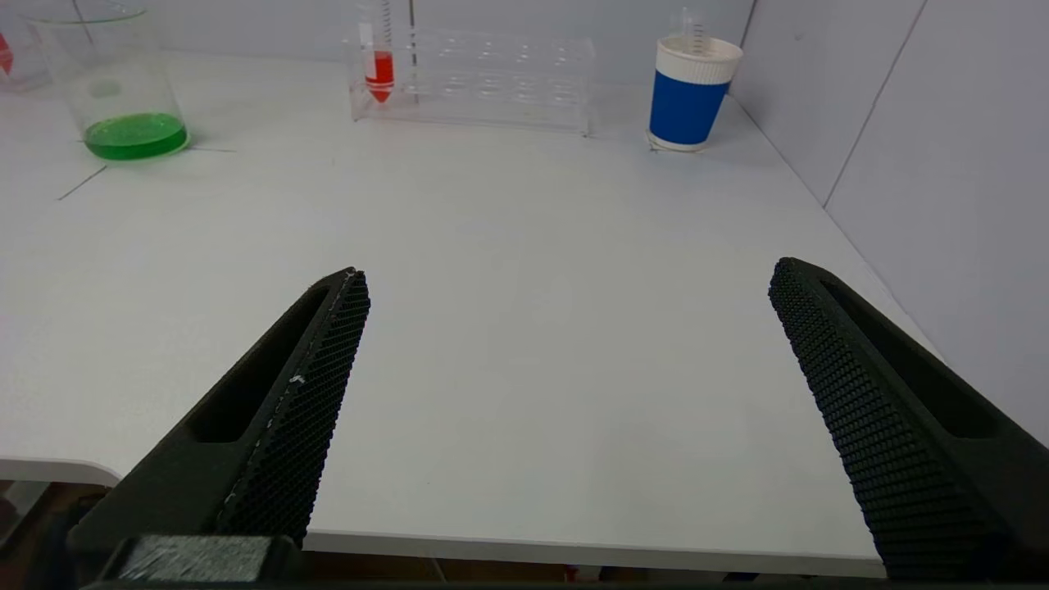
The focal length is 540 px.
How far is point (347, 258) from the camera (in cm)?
35.1
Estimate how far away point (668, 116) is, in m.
0.50
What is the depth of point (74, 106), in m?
0.40
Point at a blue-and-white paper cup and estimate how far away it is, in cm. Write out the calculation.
Pixel: (693, 76)
Opposite edges: (688, 151), (699, 55)
Size in pixels = sqrt((699 - 688)^2 + (151 - 55)^2) = 97 px
Real size: about 8.9 cm
Distance from the camera = focal length * real size / size in pixels = 540 * 8.9 / 97 = 49.5 cm
